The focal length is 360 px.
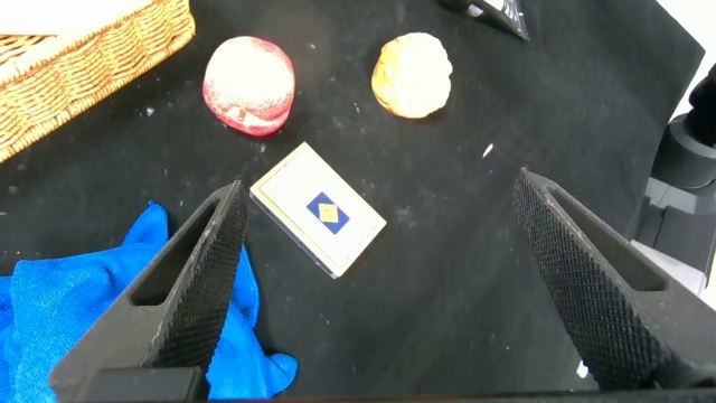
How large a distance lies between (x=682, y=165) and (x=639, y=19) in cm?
24.5

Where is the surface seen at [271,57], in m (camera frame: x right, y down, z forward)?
(-0.059, -0.105, 0.265)

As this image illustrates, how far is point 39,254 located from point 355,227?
216 mm

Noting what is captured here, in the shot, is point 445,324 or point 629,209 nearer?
point 445,324

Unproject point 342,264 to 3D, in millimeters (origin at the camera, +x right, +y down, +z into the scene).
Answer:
(-6, 50, 279)

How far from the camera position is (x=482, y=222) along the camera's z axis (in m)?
0.35

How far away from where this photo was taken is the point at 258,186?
27.7cm

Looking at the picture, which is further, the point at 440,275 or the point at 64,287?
the point at 440,275

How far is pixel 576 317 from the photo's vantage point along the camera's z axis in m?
0.09

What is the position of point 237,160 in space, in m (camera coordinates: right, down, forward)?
(-0.093, -0.032, 0.295)

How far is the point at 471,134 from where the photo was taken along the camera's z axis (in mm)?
382

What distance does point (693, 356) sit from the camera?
6.4 cm

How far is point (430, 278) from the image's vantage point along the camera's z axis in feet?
1.04

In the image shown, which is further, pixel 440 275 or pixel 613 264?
pixel 440 275

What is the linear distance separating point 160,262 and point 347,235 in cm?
21.1

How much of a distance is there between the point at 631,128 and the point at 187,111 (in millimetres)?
531

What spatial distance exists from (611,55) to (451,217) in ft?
1.26

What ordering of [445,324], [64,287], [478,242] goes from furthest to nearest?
[478,242] → [445,324] → [64,287]

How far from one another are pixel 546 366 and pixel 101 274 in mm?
359

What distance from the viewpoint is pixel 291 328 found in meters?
0.27

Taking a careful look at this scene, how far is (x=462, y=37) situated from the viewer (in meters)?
0.42

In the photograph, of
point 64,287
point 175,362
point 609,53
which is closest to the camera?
point 175,362

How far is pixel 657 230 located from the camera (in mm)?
471
